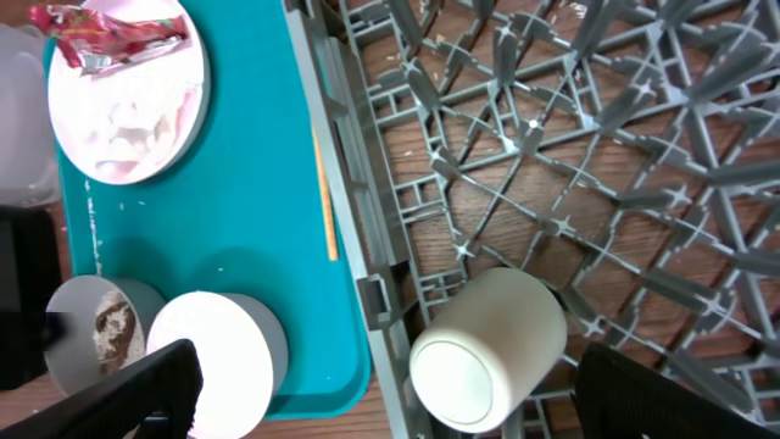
Query: The cup located at (489, 348), relative to the gripper: left side or right side?
Result: In this image, the cup located at (489, 348) sits on the gripper's right.
Query: How far does the hand need to go straight ahead to be even with the white paper scrap located at (128, 122)?
Result: Depth-wise, along the approach, the white paper scrap located at (128, 122) lies in front of the fingers by 30.9 centimeters.
Query: Is the white paper scrap located at (128, 122) leftwards compared to the claw?
Result: yes
Query: How deep is the cup located at (489, 348) relative to the fingertips, in the gripper's pointing direction?
Result: The approach depth from the fingertips to the cup located at (489, 348) is about 7.3 centimeters.
